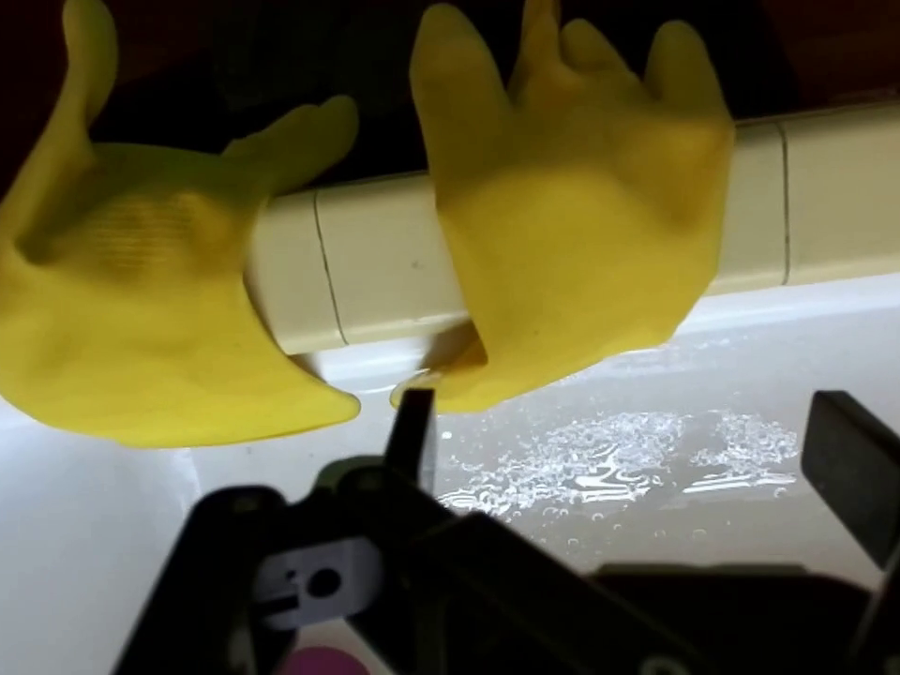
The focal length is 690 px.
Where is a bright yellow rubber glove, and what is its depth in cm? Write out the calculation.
Position in the image: (580, 157)
Edges: (437, 205), (723, 207)
Span in pixels = √((723 - 437)² + (207 - 205)²) = 286 px
Real span ≈ 8.8 cm
Depth = focal length × real span / span in pixels = 690 × 8.8 / 286 = 21.2 cm
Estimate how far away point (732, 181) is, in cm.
22.2
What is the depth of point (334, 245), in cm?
23.1
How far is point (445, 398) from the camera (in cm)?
24.7
